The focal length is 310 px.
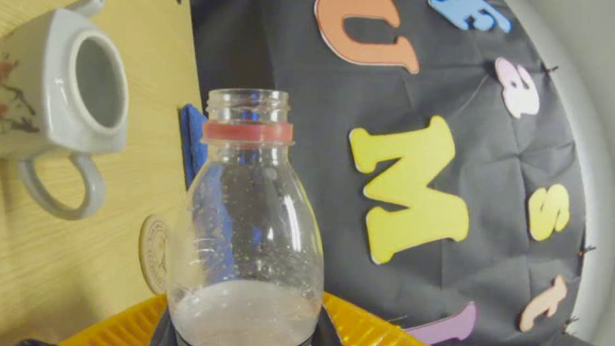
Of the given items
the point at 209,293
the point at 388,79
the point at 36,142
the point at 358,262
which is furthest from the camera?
the point at 388,79

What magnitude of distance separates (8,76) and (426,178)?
82.7 cm

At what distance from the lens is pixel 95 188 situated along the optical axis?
8.2 cm

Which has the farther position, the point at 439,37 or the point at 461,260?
the point at 439,37

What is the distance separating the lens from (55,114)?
0.204ft

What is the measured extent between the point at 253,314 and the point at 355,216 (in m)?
0.648

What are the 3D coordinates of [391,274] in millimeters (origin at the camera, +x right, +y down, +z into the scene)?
(217, 281, 703)

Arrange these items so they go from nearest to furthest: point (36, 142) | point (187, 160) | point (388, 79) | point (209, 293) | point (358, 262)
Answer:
point (36, 142) → point (209, 293) → point (187, 160) → point (358, 262) → point (388, 79)

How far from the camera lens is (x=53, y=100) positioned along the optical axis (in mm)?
61

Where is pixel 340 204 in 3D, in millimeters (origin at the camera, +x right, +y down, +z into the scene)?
(80, 84, 721)

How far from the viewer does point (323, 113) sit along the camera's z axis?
759 millimetres

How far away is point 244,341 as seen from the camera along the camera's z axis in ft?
0.291

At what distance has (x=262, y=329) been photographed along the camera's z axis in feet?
0.298

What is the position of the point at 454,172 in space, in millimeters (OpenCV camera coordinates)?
(416, 1, 793)

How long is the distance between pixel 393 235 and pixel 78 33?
751mm

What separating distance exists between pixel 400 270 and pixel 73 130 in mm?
764

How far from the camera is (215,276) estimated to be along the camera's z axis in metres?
0.089

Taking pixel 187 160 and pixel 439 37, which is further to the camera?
pixel 439 37

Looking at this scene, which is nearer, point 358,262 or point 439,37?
point 358,262

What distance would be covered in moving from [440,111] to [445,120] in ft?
0.116

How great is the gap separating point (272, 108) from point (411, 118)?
78.8cm

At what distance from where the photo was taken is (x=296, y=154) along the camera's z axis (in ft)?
2.381

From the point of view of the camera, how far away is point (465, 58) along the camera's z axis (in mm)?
908
